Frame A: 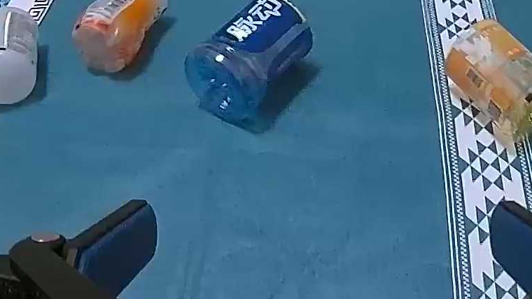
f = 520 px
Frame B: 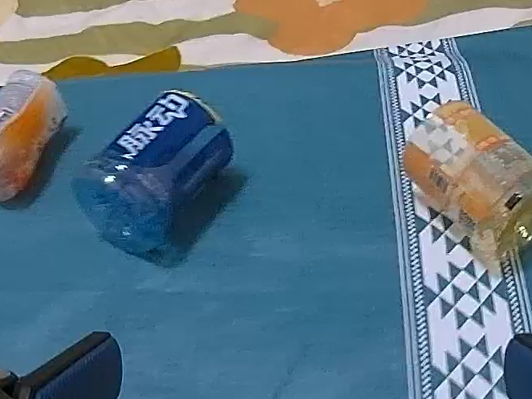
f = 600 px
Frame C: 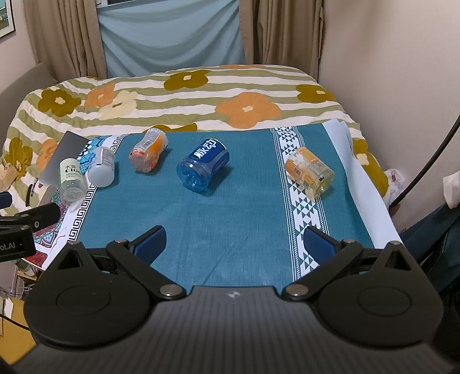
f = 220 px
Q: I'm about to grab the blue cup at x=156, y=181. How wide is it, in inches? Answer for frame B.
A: roughly 2.3 inches
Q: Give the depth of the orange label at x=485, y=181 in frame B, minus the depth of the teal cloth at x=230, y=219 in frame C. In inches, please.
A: -1.9 inches
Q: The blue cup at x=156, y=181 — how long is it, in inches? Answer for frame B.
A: roughly 4.2 inches
